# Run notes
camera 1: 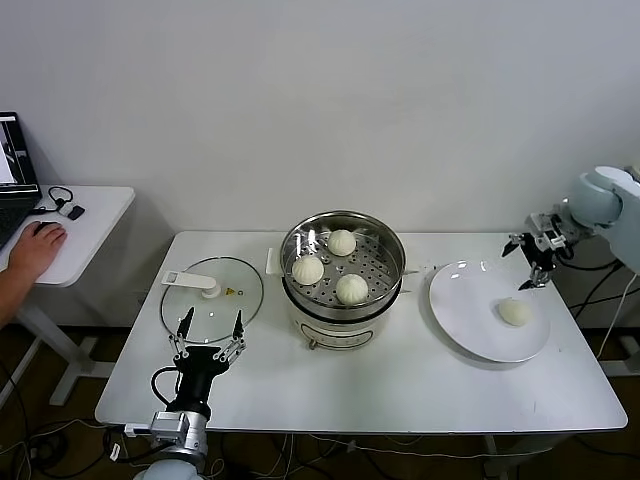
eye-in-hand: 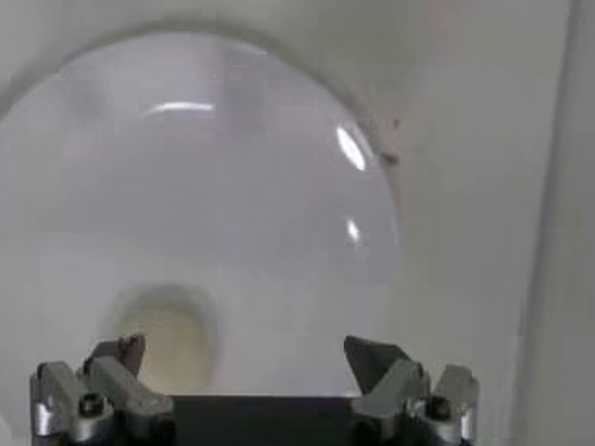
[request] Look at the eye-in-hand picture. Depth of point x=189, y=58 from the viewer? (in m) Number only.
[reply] 0.371
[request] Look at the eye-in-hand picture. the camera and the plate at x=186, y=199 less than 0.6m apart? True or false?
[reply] true
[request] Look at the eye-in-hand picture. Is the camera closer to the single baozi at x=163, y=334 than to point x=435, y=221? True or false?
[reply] true
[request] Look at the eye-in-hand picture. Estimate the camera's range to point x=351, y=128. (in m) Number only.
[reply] 0.428
